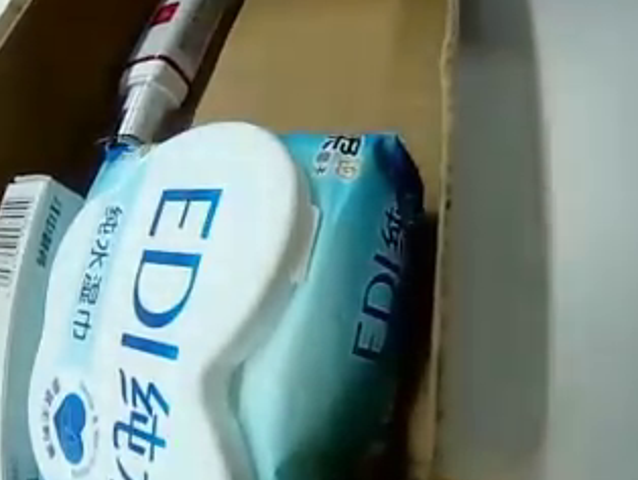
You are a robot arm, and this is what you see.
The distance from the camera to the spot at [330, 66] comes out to 17 cm.
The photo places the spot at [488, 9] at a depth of 16 cm.
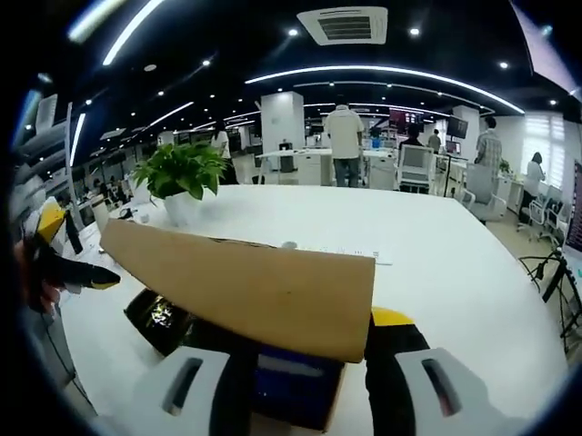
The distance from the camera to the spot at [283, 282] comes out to 8 cm.
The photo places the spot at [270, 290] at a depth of 8 cm.
